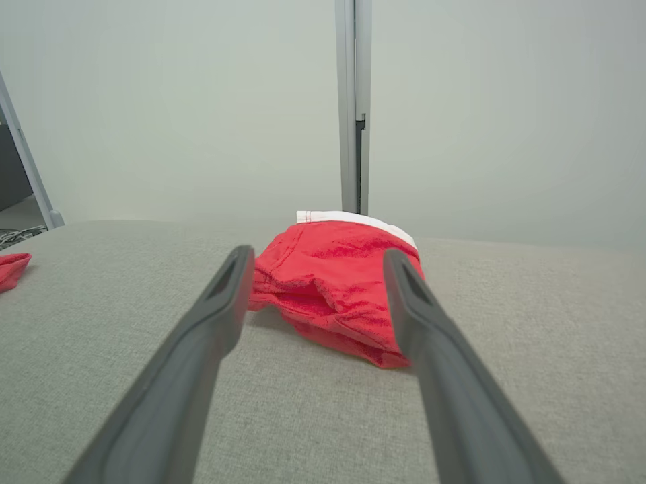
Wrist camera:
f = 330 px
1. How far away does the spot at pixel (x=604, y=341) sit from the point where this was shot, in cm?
approximately 27 centimetres
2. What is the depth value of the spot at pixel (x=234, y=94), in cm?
approximately 74 centimetres
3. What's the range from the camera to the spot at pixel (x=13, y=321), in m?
approximately 0.33 metres
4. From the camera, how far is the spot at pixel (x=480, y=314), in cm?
approximately 30 centimetres
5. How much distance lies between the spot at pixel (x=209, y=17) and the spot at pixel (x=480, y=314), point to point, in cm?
approximately 77 centimetres
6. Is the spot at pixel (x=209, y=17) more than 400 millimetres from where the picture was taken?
yes
